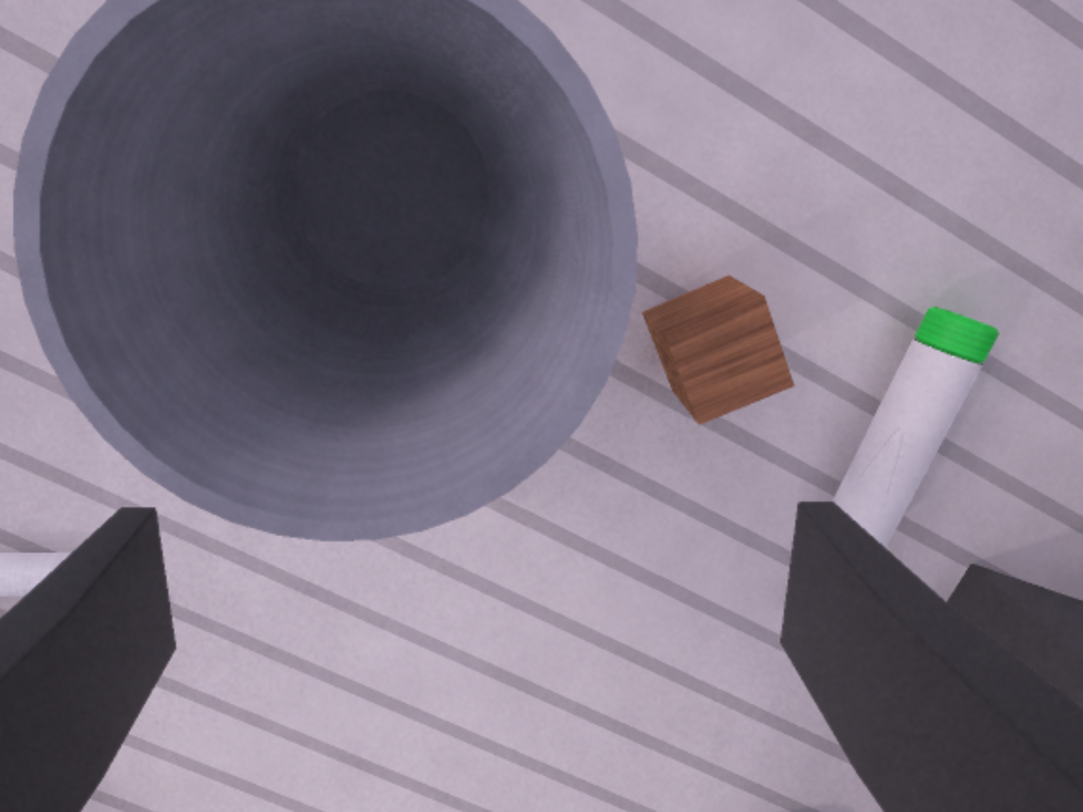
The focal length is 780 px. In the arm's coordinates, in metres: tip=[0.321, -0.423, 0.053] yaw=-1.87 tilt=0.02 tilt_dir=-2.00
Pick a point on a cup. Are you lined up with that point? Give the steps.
Cup: at (324, 231)
Spot straight below the gripper: (466, 349)
Offset right in the image ~ -0.033 m
Offset up in the image ~ 0.030 m
Image right, in the arm's axes = (cos(yaw), sin(yaw)) = (cos(-1.87), sin(-1.87)) = (-0.295, -0.956)
Image up, in the arm's axes = (-sin(yaw), cos(yaw)) = (0.956, -0.295)
Move = offset right * image right + offset up * image up = -0.033 * (-0.295, -0.956) + 0.030 * (0.956, -0.295) = (0.038, 0.023) m
Goal = tip + move = (0.321, -0.423) + (0.038, 0.023) = (0.359, -0.400) m
Length of the move = sqrt(0.038**2 + 0.023**2) = 0.044 m
Lined up (within 0.02 m)? 0.044 >= 0.02, so no
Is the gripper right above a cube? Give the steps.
Cube: at (718, 349)
Spot straight below the gripper: (466, 349)
Offset right in the image ~ 0.057 m
Offset up in the image ~ 0.006 m
Image right, in the arm's axes = (cos(yaw), sin(yaw)) = (cos(-1.87), sin(-1.87)) = (-0.295, -0.956)
Image up, in the arm's axes = (-sin(yaw), cos(yaw)) = (0.956, -0.295)
Move = offset right * image right + offset up * image up = 0.057 * (-0.295, -0.956) + 0.006 * (0.956, -0.295) = (-0.011, -0.056) m
Goal = tip + move = (0.321, -0.423) + (-0.011, -0.056) = (0.310, -0.479) m
Length of the move = sqrt((-0.011)**2 + (-0.056)**2) = 0.057 m
Lined up (within 0.02 m)? 0.057 >= 0.02, so no
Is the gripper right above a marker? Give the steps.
Marker: at (913, 419)
Spot straight below the gripper: (466, 349)
Offset right in the image ~ 0.111 m
Offset up in the image ~ -0.016 m
Image right, in the arm's axes = (cos(yaw), sin(yaw)) = (cos(-1.87), sin(-1.87)) = (-0.295, -0.956)
Image up, in the arm's axes = (-sin(yaw), cos(yaw)) = (0.956, -0.295)
Move = offset right * image right + offset up * image up = 0.111 * (-0.295, -0.956) + (-0.016) * (0.956, -0.295) = (-0.048, -0.101) m
Goal = tip + move = (0.321, -0.423) + (-0.048, -0.101) = (0.273, -0.524) m
Length of the move = sqrt((-0.048)**2 + (-0.101)**2) = 0.112 m
Lined up (within 0.02 m)? 0.112 >= 0.02, so no
